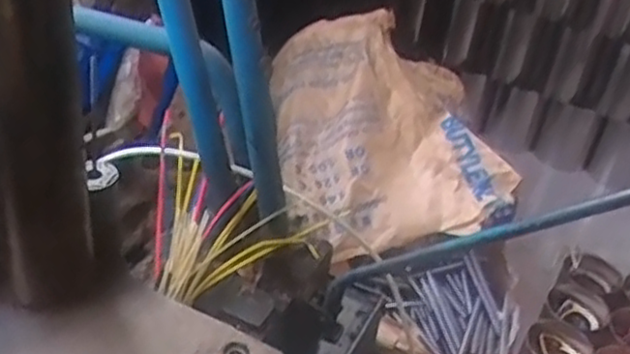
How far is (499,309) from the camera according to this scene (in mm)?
1064

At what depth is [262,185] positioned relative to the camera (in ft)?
2.186

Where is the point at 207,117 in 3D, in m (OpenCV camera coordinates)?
(-0.095, -0.053, 0.646)

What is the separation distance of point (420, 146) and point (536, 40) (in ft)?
1.790

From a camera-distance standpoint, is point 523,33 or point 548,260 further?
point 523,33

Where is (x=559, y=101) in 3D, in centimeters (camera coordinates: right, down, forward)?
(51.9, -16.1, 155.2)

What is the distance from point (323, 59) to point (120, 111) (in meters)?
0.508

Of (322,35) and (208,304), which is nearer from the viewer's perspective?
(208,304)

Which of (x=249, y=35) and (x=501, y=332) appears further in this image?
(x=501, y=332)

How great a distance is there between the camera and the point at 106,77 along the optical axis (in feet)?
2.609

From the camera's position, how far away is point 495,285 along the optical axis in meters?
1.104

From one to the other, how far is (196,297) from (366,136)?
0.500m

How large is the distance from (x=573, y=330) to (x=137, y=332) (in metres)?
0.704

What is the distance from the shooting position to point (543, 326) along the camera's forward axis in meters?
1.024

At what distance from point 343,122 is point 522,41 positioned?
0.592 meters

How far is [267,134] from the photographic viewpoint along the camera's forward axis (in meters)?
0.635

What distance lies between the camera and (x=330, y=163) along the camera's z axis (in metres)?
1.093

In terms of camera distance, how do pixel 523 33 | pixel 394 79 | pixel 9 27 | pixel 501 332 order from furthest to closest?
pixel 523 33 > pixel 394 79 > pixel 501 332 > pixel 9 27

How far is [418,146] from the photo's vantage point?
3.617ft

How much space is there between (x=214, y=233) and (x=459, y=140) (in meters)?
0.524

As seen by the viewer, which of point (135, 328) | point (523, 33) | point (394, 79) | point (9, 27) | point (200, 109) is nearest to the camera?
point (9, 27)

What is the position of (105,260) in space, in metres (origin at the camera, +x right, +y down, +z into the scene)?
(-0.163, 0.065, 0.571)

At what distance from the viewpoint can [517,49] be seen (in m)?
1.547
